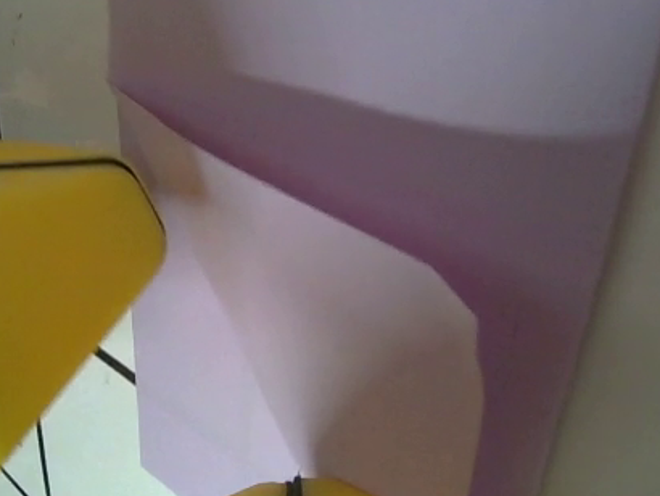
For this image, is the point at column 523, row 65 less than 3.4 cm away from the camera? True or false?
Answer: false
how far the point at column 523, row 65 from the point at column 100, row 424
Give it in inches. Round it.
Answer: 6 in
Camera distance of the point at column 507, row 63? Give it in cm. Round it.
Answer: 8 cm
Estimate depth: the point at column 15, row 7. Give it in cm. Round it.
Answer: 15 cm
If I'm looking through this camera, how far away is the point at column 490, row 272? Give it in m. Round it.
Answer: 0.09 m
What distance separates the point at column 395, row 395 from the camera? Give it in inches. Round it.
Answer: 4 in
